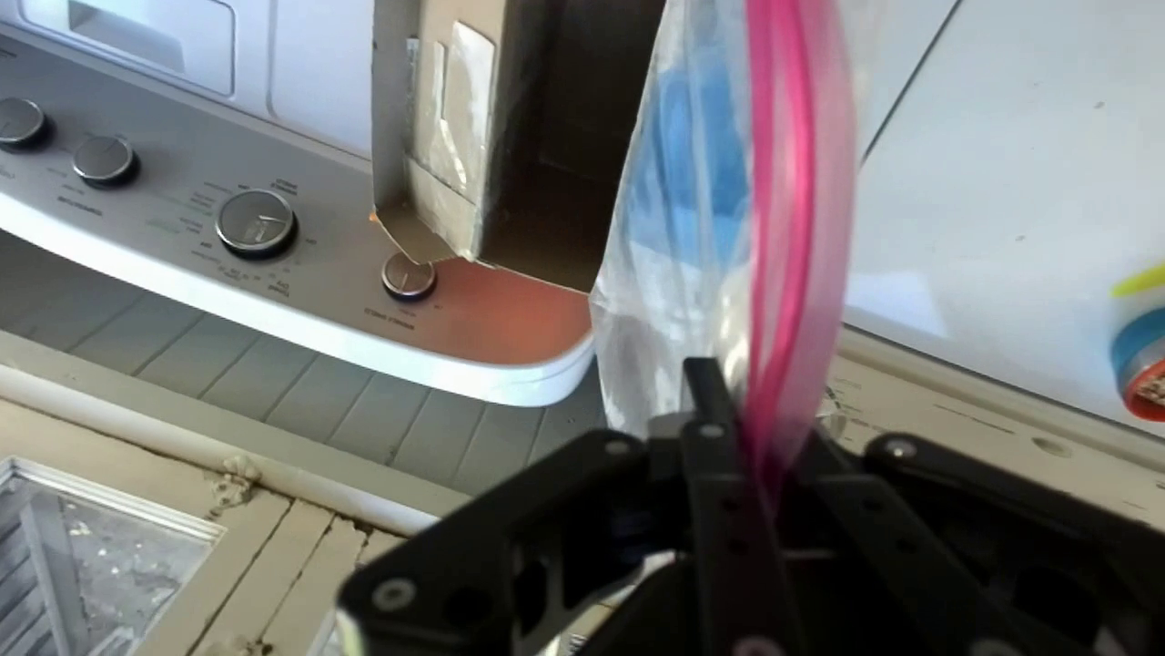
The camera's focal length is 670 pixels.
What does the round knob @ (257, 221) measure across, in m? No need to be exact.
0.07 metres

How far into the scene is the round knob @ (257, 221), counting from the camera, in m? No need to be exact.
0.63 metres

